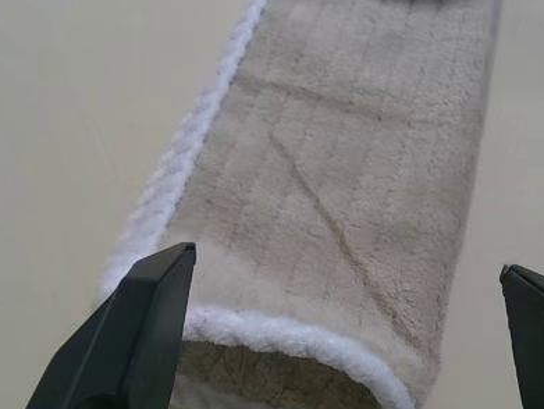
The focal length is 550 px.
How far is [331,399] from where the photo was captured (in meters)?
0.161

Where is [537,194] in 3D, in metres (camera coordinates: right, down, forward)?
(0.108, -0.004, 0.219)

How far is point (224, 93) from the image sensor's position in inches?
9.62

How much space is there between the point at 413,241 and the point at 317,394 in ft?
0.216

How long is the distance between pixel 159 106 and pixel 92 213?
0.191ft

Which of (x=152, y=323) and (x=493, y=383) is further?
(x=493, y=383)

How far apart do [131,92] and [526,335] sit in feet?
0.671

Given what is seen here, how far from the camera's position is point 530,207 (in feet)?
0.707

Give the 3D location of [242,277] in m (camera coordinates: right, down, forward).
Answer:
(-0.010, 0.025, 0.186)

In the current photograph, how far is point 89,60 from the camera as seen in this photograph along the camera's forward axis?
0.269m

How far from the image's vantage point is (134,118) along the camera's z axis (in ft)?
0.819

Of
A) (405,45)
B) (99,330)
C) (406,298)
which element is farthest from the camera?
(405,45)

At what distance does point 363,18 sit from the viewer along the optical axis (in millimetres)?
259

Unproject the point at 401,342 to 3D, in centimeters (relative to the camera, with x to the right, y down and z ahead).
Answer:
(4.0, 4.3, 16.7)

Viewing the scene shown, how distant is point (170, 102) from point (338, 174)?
0.087m

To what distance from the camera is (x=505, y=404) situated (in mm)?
178

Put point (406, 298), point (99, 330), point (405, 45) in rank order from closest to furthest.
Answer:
1. point (99, 330)
2. point (406, 298)
3. point (405, 45)

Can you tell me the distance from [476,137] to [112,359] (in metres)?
0.184

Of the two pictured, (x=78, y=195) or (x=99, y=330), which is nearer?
(x=99, y=330)

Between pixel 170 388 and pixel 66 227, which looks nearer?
pixel 170 388

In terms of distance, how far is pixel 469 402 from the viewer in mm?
180

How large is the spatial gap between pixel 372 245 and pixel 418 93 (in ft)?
0.260

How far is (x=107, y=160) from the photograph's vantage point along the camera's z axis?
0.239 meters
